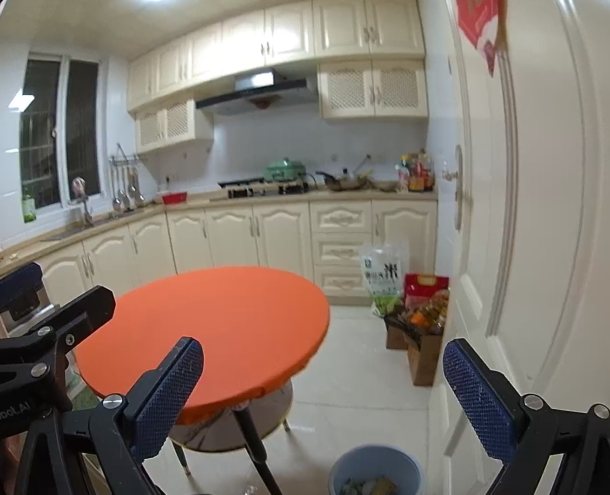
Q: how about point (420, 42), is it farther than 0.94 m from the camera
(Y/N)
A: Y
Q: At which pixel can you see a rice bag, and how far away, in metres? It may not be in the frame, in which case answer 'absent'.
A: (382, 275), 1.8 m
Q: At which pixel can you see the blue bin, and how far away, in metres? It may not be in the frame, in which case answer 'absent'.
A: (374, 487), 0.6 m
